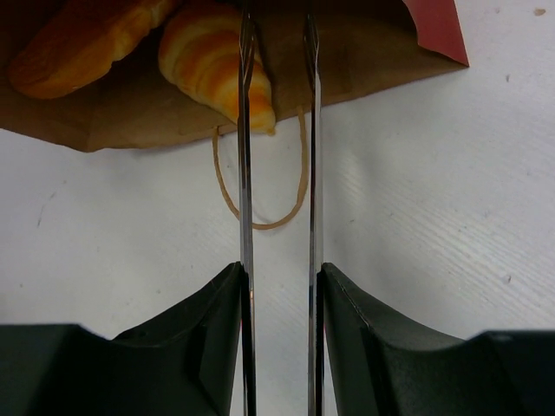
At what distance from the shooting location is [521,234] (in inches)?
8.13

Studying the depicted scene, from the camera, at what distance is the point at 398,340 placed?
0.218 feet

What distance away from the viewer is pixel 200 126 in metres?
0.297

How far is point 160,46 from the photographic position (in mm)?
263

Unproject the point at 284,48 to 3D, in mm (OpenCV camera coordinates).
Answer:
(0, -136, 281)

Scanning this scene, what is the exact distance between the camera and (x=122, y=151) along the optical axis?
338mm

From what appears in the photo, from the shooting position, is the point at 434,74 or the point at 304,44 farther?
the point at 304,44

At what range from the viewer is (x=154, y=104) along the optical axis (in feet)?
1.030

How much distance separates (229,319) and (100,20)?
23.5 cm

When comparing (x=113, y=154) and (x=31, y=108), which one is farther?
(x=113, y=154)

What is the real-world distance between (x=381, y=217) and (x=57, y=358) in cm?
22.5

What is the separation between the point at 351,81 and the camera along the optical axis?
0.850 feet

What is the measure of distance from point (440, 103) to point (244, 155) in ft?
0.503

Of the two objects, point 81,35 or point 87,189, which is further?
point 87,189

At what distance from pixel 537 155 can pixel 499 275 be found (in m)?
0.079

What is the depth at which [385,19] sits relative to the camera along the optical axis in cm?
25.5

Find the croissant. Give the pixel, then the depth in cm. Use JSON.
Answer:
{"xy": [212, 60], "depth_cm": 25.2}

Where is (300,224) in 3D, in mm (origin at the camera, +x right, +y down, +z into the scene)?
(12, 9, 259)
